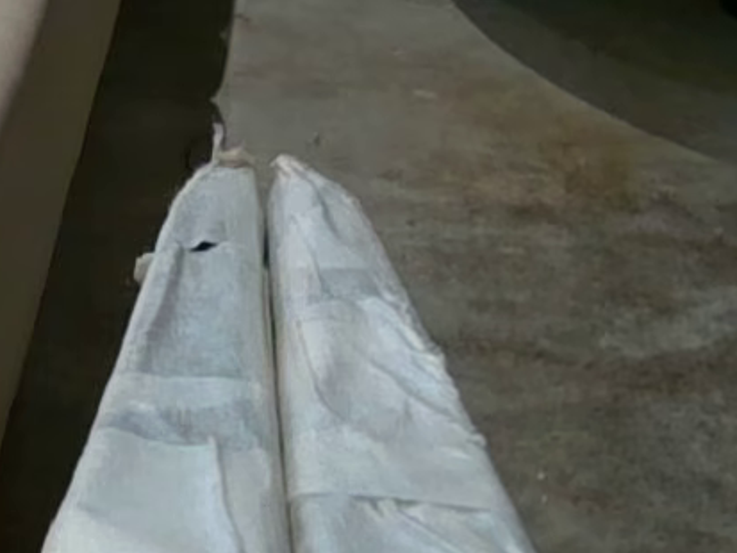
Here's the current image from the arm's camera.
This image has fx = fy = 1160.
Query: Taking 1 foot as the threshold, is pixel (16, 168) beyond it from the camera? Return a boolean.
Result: True
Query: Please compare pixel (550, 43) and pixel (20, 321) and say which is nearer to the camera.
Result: Pixel (20, 321)
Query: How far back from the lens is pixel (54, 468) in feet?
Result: 2.9 feet
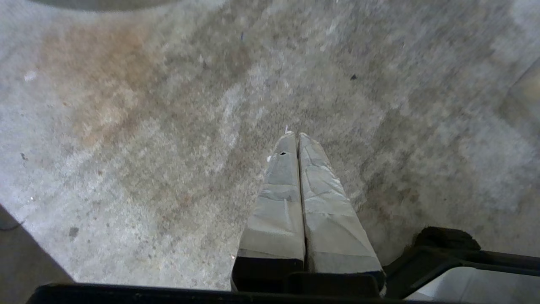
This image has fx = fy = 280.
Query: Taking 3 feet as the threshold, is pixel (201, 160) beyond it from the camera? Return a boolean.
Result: False
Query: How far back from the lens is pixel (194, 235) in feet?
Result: 1.9 feet
